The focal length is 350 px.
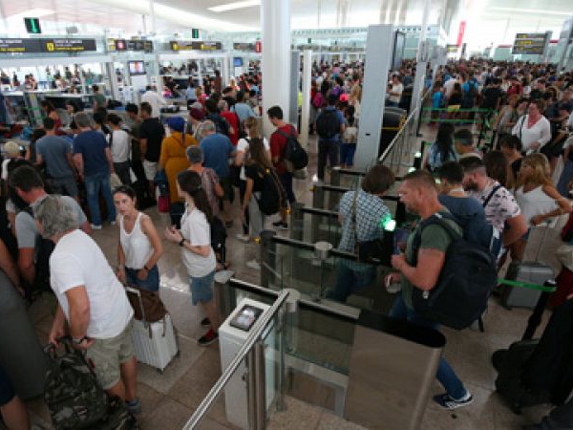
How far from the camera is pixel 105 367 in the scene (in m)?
2.30

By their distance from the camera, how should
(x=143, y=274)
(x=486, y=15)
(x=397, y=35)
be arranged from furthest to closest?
1. (x=486, y=15)
2. (x=397, y=35)
3. (x=143, y=274)

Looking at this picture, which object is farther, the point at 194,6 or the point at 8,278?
the point at 194,6

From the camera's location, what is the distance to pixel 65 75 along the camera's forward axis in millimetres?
23461

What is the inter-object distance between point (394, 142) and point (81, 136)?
5.18 metres

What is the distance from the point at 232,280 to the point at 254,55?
19.9 meters

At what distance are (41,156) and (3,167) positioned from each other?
2.00 ft

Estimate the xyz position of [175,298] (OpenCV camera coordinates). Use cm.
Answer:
(-132, 99, 404)

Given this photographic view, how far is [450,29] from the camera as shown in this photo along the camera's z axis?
121 feet

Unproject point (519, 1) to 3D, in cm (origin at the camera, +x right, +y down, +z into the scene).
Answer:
(2158, -1985, 3393)

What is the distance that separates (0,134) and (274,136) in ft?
23.8

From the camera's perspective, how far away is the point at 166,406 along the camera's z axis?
9.13 ft

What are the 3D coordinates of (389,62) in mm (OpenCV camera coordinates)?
(1696, -2545, 5946)

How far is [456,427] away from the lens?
268cm

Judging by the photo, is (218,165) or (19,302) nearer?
(19,302)

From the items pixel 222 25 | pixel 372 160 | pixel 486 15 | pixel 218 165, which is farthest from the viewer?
pixel 486 15

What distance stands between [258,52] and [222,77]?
2354 mm

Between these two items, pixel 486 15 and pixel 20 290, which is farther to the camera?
pixel 486 15

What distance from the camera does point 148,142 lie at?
5717 millimetres

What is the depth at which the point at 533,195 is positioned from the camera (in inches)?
150

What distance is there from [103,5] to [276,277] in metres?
35.3

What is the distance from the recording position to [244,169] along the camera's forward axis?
447 cm

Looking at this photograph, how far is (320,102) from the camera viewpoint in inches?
422
